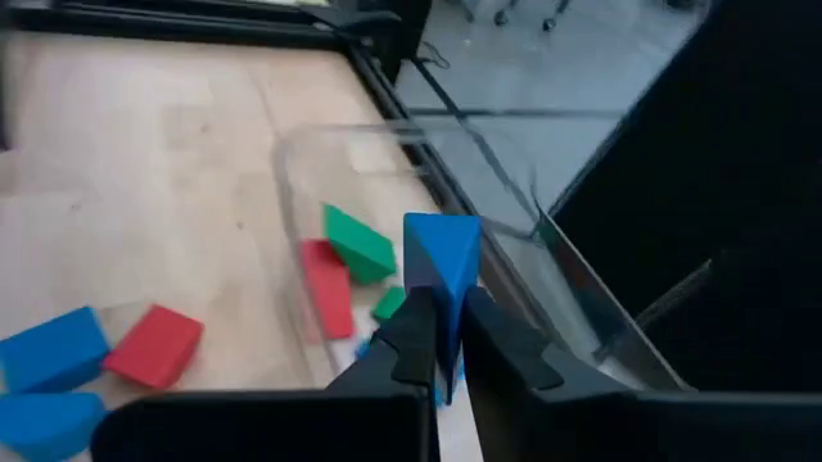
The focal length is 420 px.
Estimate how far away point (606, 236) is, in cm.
136.2
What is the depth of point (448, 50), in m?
2.685
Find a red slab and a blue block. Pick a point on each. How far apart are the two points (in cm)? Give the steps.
Red slab: pixel (324, 267), depth ≈ 27.5 cm
Blue block: pixel (49, 422), depth ≈ 17.3 cm
Gap across the image ≈ 10.9 cm
Depth gap = 27.5 − 17.3 = 10.2 cm
Straight-line distance = √(gap across the image² + depth gap²) = √(10.9² + 10.2²) = 14.9 cm
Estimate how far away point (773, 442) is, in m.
0.036
